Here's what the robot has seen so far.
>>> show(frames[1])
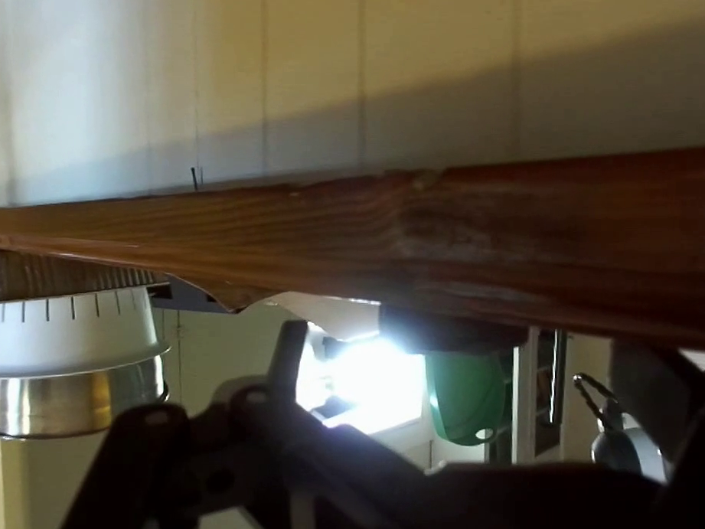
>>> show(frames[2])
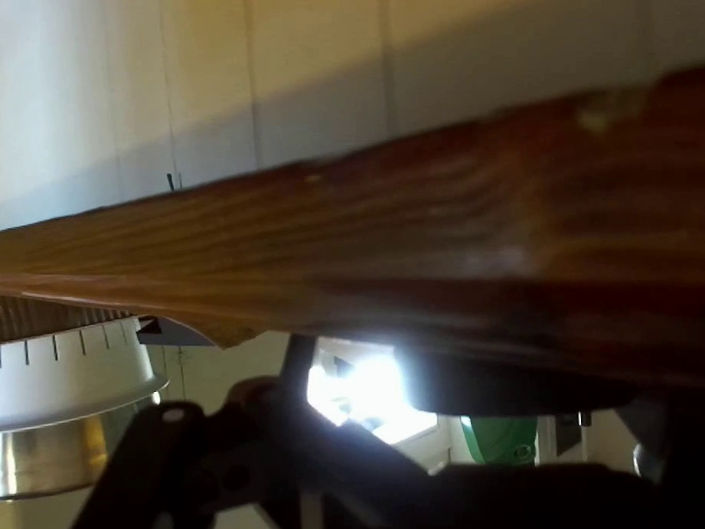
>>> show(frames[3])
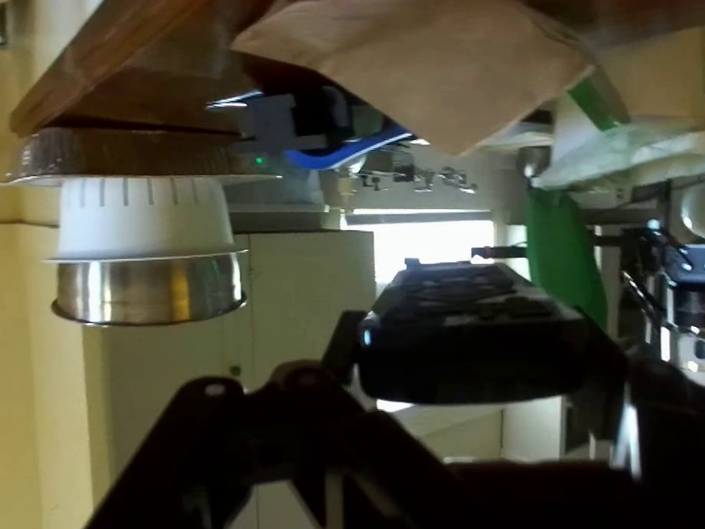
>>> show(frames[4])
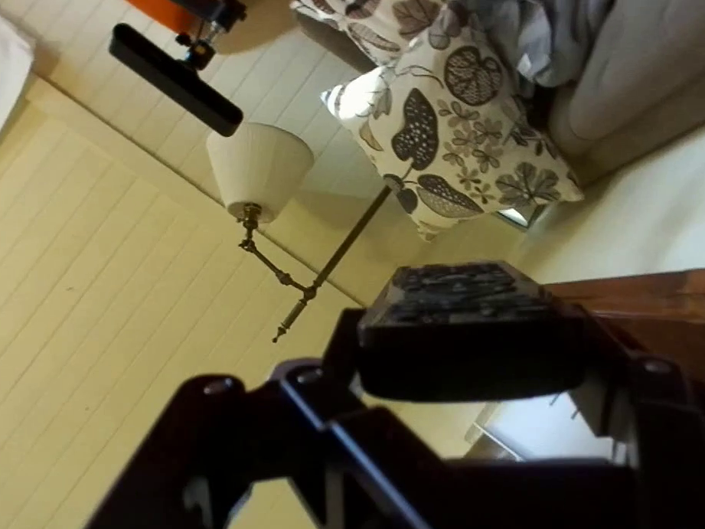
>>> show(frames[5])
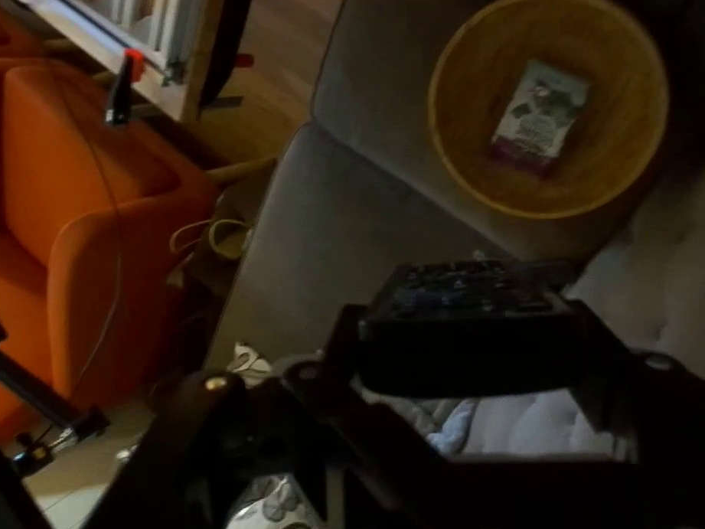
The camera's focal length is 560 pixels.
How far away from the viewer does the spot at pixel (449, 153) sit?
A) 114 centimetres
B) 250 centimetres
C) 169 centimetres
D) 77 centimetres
D
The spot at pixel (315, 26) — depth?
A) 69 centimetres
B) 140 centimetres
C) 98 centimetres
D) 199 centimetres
B
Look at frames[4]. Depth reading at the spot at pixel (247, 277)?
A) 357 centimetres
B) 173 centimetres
B
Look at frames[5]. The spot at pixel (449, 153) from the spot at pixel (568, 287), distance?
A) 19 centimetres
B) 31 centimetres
B
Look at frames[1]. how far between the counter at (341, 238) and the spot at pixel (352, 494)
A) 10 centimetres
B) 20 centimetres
A
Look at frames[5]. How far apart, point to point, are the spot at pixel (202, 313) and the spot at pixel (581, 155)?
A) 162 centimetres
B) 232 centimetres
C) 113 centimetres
C
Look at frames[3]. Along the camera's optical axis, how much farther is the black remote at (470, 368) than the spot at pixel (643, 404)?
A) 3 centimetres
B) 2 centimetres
A
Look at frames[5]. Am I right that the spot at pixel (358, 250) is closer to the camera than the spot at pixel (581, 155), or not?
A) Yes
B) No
B
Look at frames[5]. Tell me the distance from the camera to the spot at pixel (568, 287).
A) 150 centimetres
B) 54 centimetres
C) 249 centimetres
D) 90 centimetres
D
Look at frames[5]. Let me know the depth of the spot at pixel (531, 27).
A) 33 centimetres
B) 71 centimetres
B
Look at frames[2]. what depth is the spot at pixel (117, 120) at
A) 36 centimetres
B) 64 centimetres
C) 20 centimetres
A
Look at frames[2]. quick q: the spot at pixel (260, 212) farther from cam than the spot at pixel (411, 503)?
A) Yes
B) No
A
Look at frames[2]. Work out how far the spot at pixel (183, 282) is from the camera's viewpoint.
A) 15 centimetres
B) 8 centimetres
A
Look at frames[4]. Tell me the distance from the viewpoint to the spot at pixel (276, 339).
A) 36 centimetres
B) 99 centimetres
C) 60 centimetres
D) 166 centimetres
D
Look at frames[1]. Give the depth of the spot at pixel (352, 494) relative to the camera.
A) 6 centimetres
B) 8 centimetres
B
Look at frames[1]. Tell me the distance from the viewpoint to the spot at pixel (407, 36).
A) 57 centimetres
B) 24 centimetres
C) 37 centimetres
B
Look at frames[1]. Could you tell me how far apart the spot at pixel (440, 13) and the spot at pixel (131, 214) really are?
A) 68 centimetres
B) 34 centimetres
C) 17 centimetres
C
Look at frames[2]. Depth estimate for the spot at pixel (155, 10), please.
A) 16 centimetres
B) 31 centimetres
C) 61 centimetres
B
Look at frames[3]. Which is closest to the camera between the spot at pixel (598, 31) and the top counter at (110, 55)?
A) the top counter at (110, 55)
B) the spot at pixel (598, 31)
B
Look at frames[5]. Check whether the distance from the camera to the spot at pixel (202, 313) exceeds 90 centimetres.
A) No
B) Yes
B
